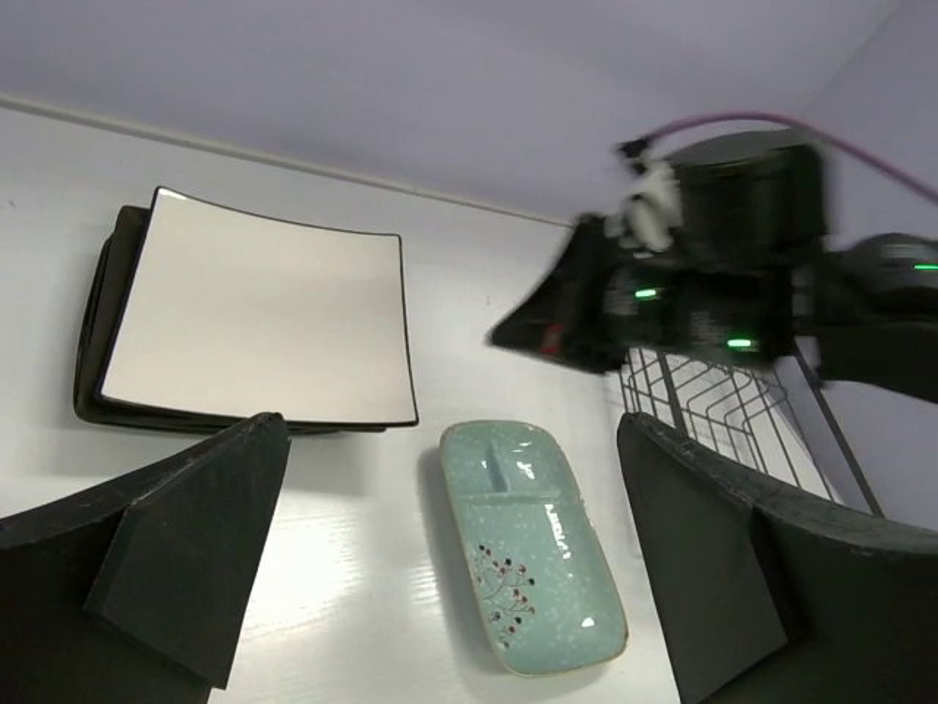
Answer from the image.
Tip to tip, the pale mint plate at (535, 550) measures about 0.21 m.
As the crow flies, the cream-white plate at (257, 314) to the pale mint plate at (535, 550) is 0.30 m.
